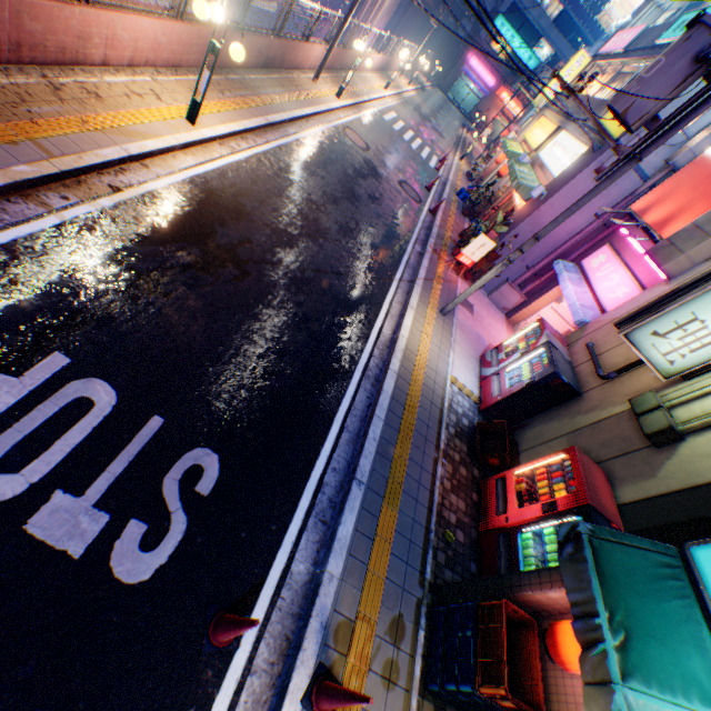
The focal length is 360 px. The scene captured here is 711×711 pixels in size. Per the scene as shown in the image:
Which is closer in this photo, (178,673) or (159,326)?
(178,673)

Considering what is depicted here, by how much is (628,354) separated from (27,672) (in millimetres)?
10083

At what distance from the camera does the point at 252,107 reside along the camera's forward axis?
407 inches

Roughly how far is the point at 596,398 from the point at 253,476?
23.3 feet

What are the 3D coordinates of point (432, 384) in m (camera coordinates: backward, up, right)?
(-8.35, -0.69, 1.81)

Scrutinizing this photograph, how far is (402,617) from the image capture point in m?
4.84

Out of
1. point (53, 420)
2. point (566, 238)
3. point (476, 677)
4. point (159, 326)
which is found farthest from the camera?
point (566, 238)

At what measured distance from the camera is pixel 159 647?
3.40 m

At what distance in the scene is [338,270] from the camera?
889 cm

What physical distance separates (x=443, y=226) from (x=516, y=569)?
44.8 ft

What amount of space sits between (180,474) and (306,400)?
7.51 feet

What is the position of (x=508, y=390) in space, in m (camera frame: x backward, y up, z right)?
(-8.54, -0.84, 3.67)

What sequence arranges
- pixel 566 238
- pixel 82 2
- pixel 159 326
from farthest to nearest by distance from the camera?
pixel 566 238
pixel 82 2
pixel 159 326

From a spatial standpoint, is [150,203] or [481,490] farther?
[481,490]

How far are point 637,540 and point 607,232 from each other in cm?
1145

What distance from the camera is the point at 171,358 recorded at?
5012mm

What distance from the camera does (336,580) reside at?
4547mm

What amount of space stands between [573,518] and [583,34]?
61.9 meters

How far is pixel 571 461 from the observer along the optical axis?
598 centimetres

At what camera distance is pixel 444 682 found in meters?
4.36

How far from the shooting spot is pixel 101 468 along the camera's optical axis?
3863 mm

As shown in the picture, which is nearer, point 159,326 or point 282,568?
point 282,568

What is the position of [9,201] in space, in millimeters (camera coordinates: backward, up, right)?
(-4770, 2064, -4643)
